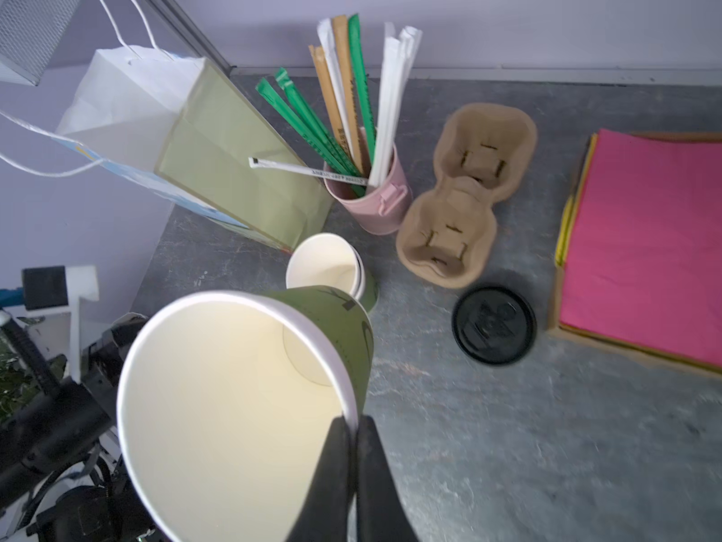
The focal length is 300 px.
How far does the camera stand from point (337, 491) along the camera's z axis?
67 mm

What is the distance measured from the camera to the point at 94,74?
1.124ft

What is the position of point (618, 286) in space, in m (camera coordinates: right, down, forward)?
(0.253, 0.013, 0.309)

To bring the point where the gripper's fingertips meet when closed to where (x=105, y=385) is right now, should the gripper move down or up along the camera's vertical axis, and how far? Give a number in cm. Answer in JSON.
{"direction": "down", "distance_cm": 4.0}

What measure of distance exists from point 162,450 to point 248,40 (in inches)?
28.28

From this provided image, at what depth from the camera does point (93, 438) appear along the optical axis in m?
0.255

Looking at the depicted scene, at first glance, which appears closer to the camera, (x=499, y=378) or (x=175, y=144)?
(x=175, y=144)

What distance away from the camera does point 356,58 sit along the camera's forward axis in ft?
1.011

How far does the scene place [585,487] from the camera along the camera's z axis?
32.2cm

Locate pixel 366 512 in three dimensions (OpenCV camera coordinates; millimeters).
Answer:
(1, 45, 62)

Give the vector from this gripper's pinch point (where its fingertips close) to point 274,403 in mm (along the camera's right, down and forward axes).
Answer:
(-41, 17, 64)

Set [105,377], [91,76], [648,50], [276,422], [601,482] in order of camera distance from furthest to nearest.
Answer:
[648,50]
[91,76]
[601,482]
[105,377]
[276,422]

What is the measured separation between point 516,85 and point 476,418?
1.401 feet

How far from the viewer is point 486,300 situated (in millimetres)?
356

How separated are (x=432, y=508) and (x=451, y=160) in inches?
15.55

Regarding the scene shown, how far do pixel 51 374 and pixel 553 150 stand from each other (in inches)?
22.70

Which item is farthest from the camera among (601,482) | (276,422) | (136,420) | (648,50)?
(648,50)

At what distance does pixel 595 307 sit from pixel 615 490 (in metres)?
0.169

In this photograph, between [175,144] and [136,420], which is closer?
[136,420]

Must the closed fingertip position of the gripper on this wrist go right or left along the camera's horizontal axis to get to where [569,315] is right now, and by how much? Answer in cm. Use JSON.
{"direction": "right", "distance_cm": 21.3}

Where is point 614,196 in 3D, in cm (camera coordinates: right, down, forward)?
(25.9, -7.2, 31.8)

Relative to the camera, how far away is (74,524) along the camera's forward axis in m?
0.367

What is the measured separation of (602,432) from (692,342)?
0.382 feet

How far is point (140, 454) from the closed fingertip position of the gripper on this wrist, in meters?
0.077

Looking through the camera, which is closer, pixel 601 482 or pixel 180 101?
pixel 601 482

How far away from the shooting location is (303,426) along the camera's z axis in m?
0.156

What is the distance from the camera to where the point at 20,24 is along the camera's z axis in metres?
0.326
